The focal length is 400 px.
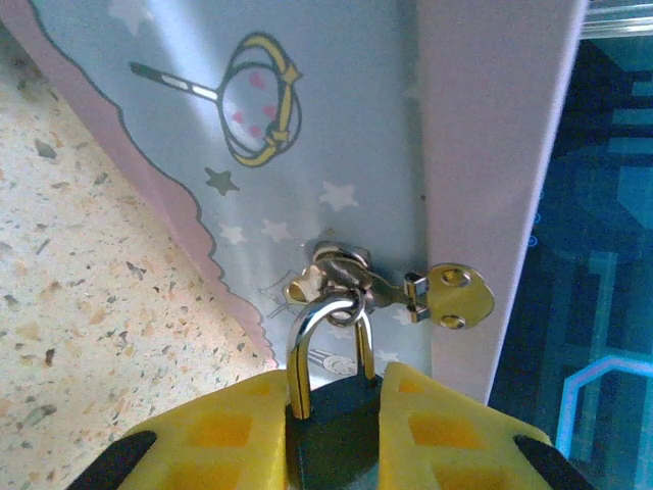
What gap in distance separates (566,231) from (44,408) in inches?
26.35

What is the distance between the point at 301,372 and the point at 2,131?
6.9 centimetres

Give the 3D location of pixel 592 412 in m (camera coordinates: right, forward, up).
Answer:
(0.377, 0.557, -0.239)

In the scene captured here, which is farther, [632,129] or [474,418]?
[632,129]

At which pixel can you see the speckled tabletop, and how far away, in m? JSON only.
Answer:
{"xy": [93, 307], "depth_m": 0.090}

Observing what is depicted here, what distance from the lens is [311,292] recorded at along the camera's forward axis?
0.095 metres

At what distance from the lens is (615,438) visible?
544mm

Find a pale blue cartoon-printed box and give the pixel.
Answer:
(337,123)

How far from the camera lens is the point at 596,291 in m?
0.573

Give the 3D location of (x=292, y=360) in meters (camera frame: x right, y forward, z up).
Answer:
(-0.007, 0.078, -0.023)

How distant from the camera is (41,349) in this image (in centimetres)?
8.1

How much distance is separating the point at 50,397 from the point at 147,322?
27 mm

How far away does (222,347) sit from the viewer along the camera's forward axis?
137 millimetres

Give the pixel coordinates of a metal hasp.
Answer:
[449,296]

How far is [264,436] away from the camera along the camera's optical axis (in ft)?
0.206

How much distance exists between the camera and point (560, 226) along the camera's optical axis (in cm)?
60.1

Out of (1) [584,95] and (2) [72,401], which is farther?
(1) [584,95]

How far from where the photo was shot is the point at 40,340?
8.0 cm

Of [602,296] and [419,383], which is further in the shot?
[602,296]
